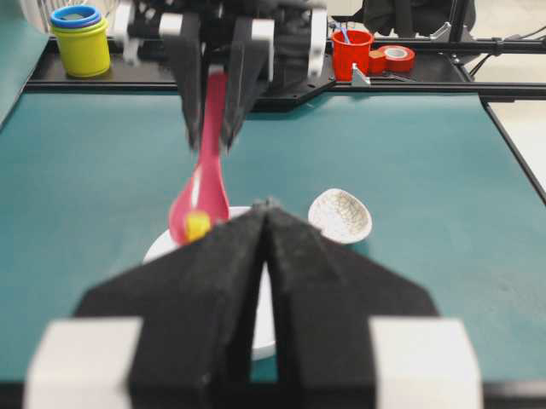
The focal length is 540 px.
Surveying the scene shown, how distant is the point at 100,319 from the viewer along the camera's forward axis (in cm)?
6.2

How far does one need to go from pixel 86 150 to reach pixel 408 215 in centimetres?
38.3

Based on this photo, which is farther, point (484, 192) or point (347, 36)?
point (347, 36)

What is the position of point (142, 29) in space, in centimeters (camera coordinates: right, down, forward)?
(-6.7, -9.5, 30.0)

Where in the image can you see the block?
(197,226)

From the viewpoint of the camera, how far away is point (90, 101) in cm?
75.1

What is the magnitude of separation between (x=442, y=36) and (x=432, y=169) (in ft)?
1.345

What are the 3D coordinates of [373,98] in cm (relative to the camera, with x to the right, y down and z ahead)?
(15.6, -14.5, 76.8)

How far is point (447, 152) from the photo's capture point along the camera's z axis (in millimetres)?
660

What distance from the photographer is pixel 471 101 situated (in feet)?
2.504

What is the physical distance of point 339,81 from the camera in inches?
31.77

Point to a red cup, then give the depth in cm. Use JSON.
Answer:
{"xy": [351, 50], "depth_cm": 79.1}

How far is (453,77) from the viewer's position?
2.730ft

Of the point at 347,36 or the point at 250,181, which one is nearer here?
the point at 250,181

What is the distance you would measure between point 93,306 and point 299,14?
0.272 m

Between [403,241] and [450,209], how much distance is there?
78mm

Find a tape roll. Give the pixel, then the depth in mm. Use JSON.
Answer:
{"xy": [392, 58], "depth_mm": 834}

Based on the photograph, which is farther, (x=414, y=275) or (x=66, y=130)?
(x=66, y=130)

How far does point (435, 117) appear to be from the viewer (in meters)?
0.725

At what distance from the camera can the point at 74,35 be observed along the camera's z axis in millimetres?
764
